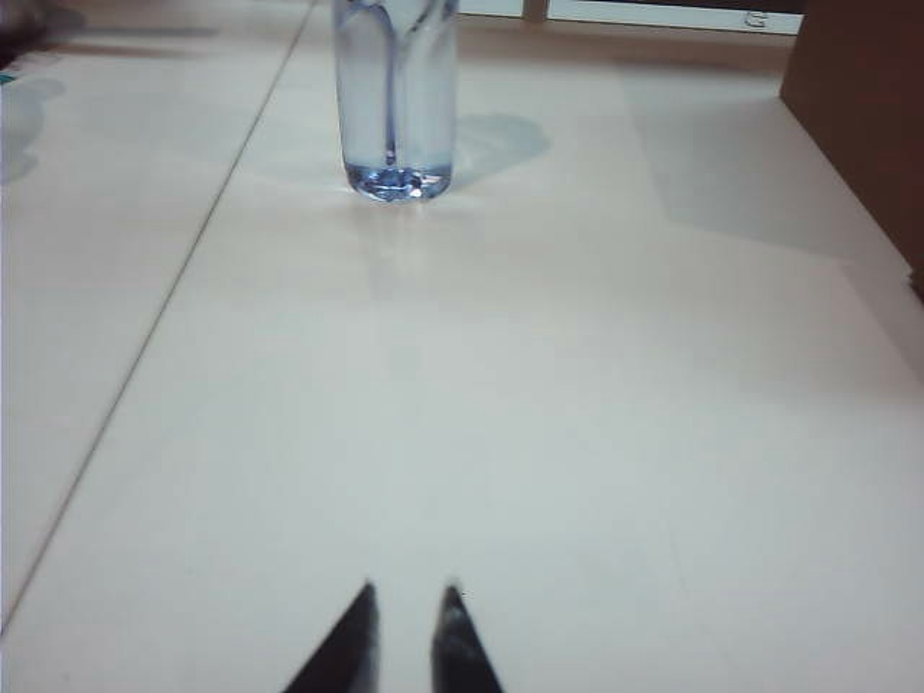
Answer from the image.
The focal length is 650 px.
Question: Hey, is the bottle at (393, 44) within 0.2 m of your fingertips right now? (yes/no)
Answer: no

